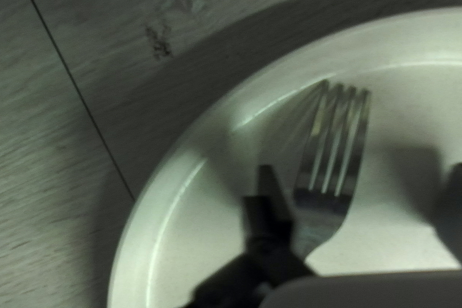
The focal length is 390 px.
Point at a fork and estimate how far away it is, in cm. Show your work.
Pixel: (334, 148)
Opposite edges: (299, 165), (357, 179)
Size in pixels = √((357 - 299)² + (179 - 165)²) = 60 px
Physical size ≈ 2.3 cm
Distance from the camera = focal length × physical size / size in pixels = 390 × 2.3 / 60 = 14.9 cm
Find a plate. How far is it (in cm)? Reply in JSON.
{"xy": [451, 64], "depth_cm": 14.5}
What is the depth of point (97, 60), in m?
0.158
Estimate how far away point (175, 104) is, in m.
0.160
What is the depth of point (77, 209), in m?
0.175
